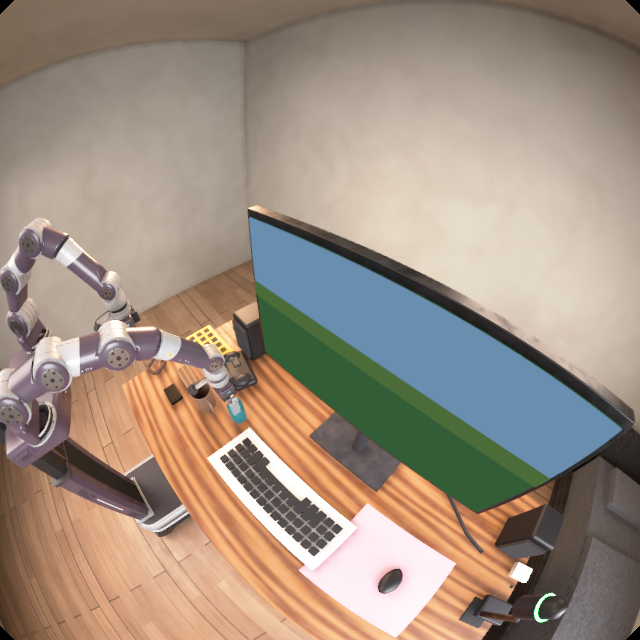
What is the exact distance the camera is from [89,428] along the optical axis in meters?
1.434

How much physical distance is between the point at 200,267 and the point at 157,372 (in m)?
2.062

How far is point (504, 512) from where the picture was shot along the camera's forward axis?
637mm

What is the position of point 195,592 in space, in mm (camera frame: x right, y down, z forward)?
(-686, 1502, 793)

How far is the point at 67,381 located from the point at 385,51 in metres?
2.158

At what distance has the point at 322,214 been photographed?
85.50 inches

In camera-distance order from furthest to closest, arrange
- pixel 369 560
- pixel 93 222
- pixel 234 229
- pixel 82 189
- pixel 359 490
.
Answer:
pixel 234 229, pixel 93 222, pixel 82 189, pixel 359 490, pixel 369 560

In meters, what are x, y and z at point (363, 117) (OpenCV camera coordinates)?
(0.297, -1.384, 1.442)

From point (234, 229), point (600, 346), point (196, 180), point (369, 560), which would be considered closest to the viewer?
point (369, 560)

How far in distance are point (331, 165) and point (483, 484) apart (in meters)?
2.128

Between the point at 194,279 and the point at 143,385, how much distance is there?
6.871ft

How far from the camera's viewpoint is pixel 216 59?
5.052 feet

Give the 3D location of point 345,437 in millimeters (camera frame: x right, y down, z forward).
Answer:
(93, 427, 904)

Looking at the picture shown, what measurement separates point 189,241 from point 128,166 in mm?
1077

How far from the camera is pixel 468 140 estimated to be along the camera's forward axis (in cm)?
109.4

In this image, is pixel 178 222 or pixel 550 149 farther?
pixel 178 222

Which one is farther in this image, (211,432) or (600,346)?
(600,346)

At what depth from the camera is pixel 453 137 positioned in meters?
1.144

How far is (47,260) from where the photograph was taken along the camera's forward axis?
142.0cm

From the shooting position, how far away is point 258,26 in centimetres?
121.6

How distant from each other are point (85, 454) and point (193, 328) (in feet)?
5.658

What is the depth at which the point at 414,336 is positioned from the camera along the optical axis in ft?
1.367

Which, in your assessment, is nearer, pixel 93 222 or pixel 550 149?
pixel 550 149
